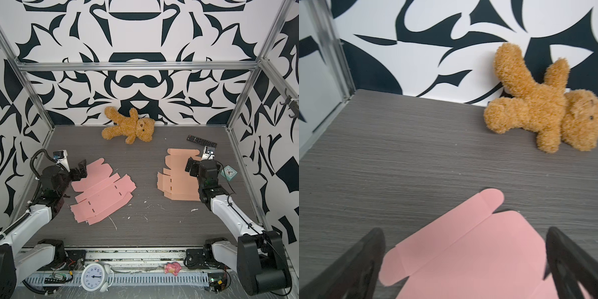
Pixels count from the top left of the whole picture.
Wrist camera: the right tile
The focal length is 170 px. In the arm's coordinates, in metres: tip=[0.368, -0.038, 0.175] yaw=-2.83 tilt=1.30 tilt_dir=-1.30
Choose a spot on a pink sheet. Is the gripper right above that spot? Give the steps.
Pink sheet: pixel (464, 253)
Spot straight below the gripper: (442, 294)
Gap right in the image ≈ 0.027 m
Gap up in the image ≈ 0.042 m
Image right, in the arm's axes = (cos(yaw), sin(yaw)) = (cos(-2.83), sin(-2.83)) = (-0.952, -0.307)
Image up, in the arm's axes = (-sin(yaw), cos(yaw)) = (0.307, -0.952)
Move = gap right × image right + gap up × image up = 0.027 × (-0.952, -0.307) + 0.042 × (0.307, -0.952) = (-0.013, -0.048) m
Target = tip + move = (0.368, -0.038) + (-0.013, -0.048) = (0.355, -0.086) m
Length of the move = √((-0.013)² + (-0.048)²) = 0.050 m
Lined up (within 0.02 m)? 0.050 ≥ 0.02, so no
